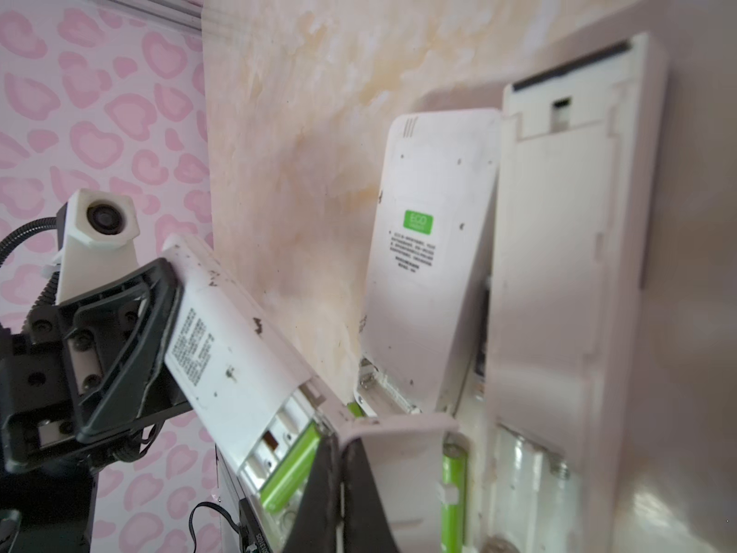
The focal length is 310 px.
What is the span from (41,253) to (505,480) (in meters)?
0.666

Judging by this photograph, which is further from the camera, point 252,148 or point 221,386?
point 252,148

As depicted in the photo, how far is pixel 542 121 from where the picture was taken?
83 millimetres

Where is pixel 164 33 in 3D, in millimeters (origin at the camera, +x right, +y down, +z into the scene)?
(-370, -412, 525)

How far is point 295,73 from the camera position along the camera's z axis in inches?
9.32

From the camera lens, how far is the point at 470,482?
132 millimetres

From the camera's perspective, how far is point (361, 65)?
174mm

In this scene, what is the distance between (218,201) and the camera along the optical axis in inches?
18.58

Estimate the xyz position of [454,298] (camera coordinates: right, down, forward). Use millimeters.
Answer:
(30, 7, 113)

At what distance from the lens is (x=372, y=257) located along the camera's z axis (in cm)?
15.0

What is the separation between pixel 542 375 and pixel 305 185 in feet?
0.651

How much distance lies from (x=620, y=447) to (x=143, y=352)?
174mm

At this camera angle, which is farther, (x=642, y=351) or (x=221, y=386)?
(x=221, y=386)

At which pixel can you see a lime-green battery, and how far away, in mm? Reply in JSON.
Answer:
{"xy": [287, 471], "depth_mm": 107}

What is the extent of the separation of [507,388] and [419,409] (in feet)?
0.162

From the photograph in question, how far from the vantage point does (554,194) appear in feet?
0.268

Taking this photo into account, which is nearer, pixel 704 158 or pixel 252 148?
pixel 704 158

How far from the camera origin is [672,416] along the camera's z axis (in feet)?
0.278
